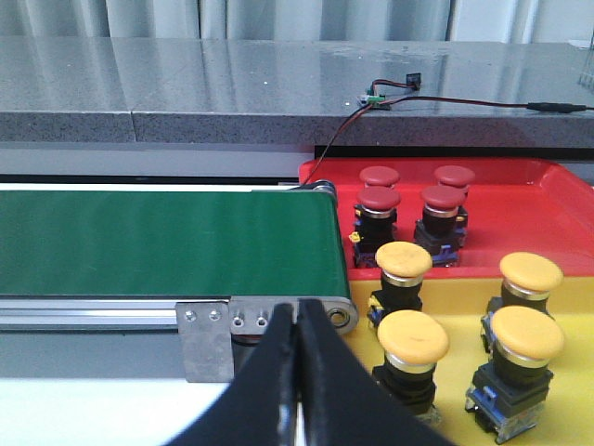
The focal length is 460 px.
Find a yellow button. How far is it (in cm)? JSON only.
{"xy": [409, 334], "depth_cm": 25.5}
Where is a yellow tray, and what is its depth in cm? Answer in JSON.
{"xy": [455, 301], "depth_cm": 37.5}
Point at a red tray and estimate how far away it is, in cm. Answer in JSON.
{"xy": [526, 204], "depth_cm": 54.5}
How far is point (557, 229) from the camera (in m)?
0.50
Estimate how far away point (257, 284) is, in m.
0.30
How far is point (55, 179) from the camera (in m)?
0.61
